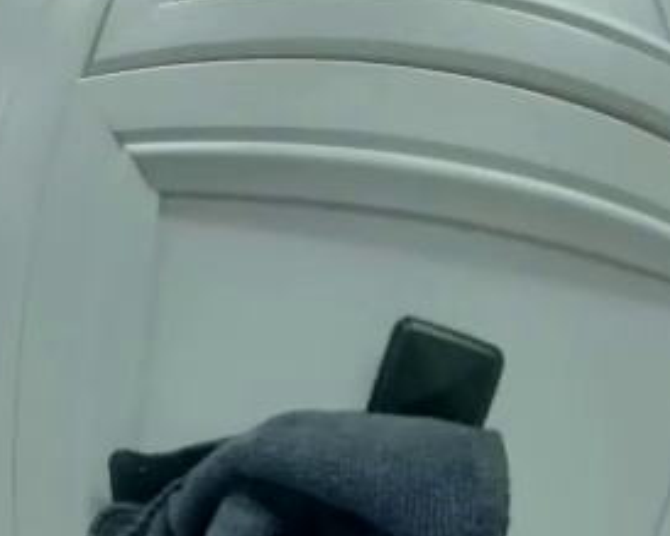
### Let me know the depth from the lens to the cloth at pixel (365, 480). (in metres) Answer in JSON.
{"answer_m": 0.060}

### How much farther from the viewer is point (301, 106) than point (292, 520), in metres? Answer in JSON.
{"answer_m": 0.037}

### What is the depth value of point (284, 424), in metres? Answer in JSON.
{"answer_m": 0.070}

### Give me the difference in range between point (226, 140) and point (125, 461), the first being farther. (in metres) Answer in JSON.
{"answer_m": 0.026}

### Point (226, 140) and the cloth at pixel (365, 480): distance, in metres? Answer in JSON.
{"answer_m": 0.092}

